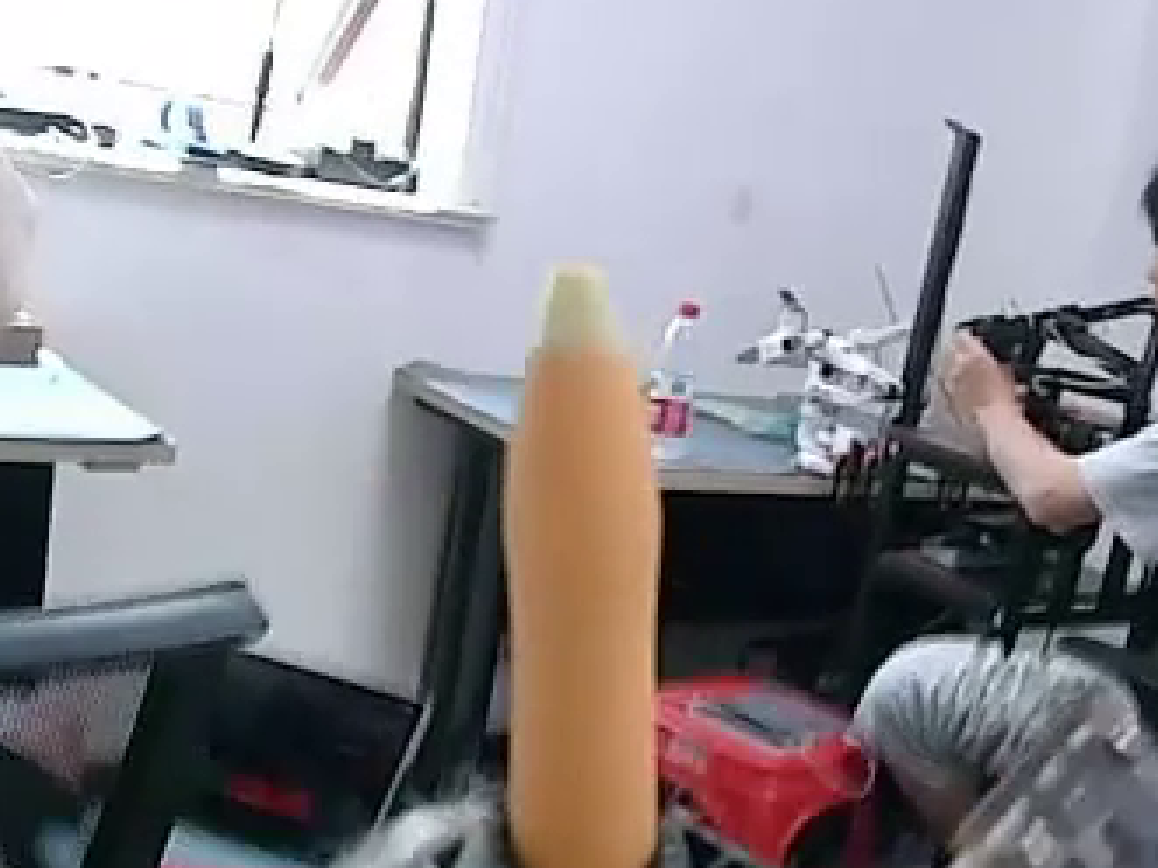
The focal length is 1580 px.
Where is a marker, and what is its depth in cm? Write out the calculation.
Position in the image: (579, 474)
Edge pixels: (512, 822), (655, 822)
Span in pixels = 655 − 512 = 143 px
Physical span ≈ 1.1 cm
Depth = focal length × physical span / span in pixels = 1580 × 1.1 / 143 = 12.2 cm
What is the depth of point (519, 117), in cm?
243.3
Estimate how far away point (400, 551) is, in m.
2.507
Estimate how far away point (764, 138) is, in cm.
266.2
